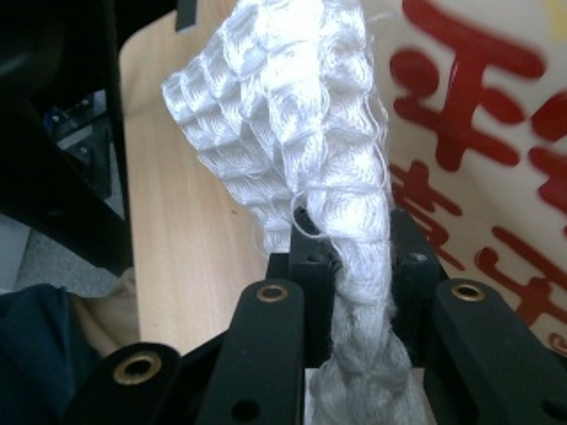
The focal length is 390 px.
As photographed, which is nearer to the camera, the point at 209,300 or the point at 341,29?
the point at 341,29

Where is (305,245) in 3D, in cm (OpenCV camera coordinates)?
(0.5, 0.7, 8.2)

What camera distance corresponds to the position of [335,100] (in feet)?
0.26

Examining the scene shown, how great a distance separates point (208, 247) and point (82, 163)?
49.84 inches

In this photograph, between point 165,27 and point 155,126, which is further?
point 165,27

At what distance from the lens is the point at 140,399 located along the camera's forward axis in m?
0.05

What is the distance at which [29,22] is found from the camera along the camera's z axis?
0.776 feet

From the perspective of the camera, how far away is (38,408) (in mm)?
230

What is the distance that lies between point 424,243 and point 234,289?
15.8cm

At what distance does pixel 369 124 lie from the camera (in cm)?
8.1

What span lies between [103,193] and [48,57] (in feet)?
3.65

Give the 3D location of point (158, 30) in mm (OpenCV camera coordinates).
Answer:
(-114, -167, 363)

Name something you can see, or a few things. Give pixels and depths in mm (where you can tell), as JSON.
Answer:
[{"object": "red characters", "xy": [458, 103]}, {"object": "cloth", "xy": [296, 115], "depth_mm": 81}]

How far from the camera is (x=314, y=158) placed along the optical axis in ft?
0.26

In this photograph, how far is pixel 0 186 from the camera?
0.31 meters

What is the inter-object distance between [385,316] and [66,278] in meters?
1.31

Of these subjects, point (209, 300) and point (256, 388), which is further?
point (209, 300)

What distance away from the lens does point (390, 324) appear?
0.261ft
